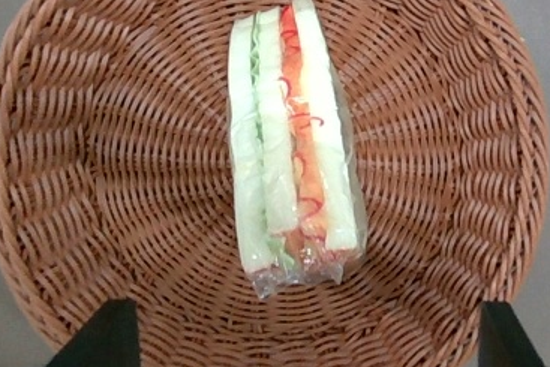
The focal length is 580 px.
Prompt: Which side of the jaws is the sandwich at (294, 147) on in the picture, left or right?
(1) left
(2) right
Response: 1

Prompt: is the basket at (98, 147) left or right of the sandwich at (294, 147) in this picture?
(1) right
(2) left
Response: 2

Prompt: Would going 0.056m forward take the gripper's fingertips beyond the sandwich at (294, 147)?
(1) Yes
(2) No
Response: 2

